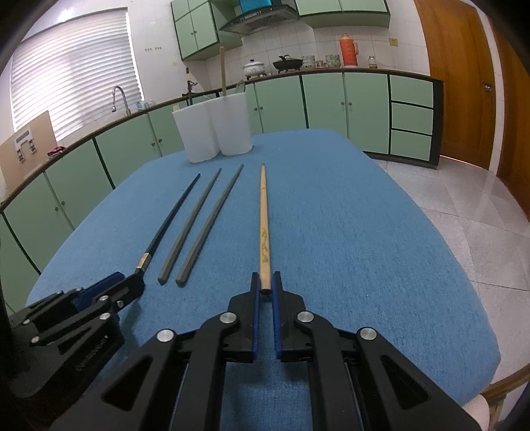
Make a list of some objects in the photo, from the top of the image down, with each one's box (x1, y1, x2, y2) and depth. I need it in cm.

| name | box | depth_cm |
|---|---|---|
| black wok | [273, 56, 302, 72] | 149.1 |
| white cooking pot | [243, 59, 266, 77] | 168.1 |
| white plastic cup | [202, 93, 253, 156] | 34.3 |
| white plastic cup | [173, 102, 220, 163] | 35.8 |
| gray chopstick | [176, 164, 243, 287] | 14.6 |
| wooden chopstick | [259, 164, 272, 295] | 13.8 |
| gray chopstick | [158, 168, 221, 285] | 17.1 |

